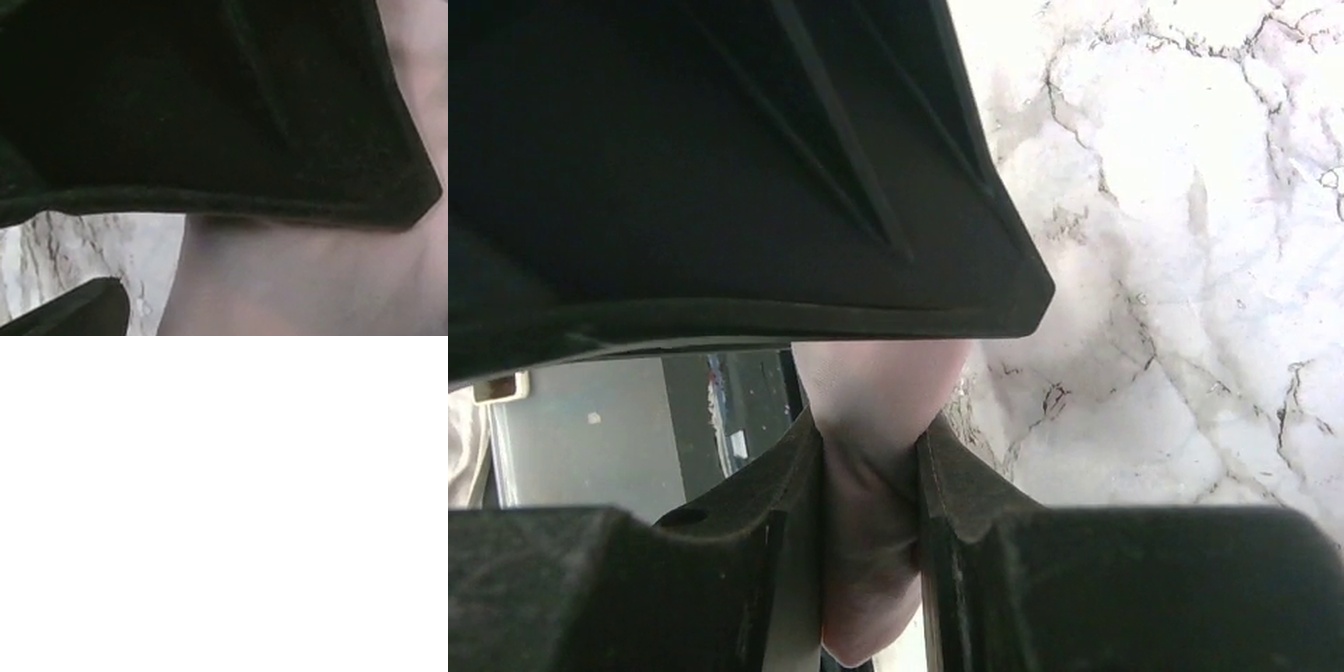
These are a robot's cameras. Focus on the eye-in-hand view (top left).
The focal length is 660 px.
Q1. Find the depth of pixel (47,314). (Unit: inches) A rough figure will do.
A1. 5

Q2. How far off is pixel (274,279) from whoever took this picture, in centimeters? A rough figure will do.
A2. 12

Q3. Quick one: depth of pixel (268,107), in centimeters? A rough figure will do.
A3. 11

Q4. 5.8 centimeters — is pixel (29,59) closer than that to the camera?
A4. no

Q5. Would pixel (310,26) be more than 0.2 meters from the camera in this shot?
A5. no

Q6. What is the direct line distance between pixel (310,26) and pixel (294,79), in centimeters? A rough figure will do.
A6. 1

